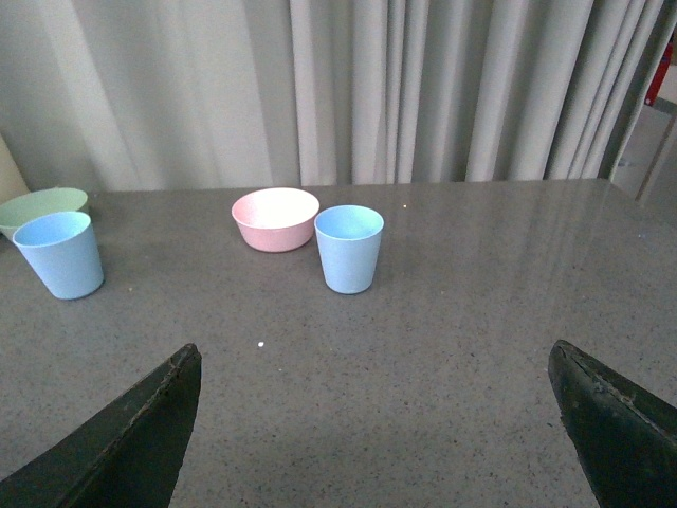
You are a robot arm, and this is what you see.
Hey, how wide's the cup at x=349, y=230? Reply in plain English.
Best guess: 64 millimeters.
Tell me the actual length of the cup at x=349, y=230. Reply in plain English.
I make the cup at x=349, y=230 about 104 millimeters.
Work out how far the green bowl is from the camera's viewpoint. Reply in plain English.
Approximately 610 millimeters.
